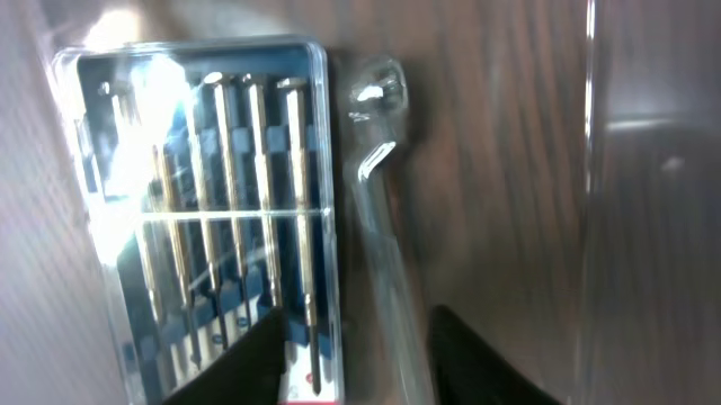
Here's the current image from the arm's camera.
The gripper needs to line up with the screwdriver at [219, 79]; what side-to-side move does that take? Roughly is fine.
40 mm left
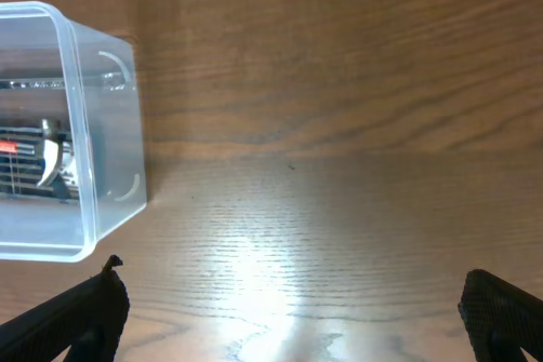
The gripper needs to line up with the container at [18, 220]; what side-to-side move does that take? Roughly is fine.
279 mm left
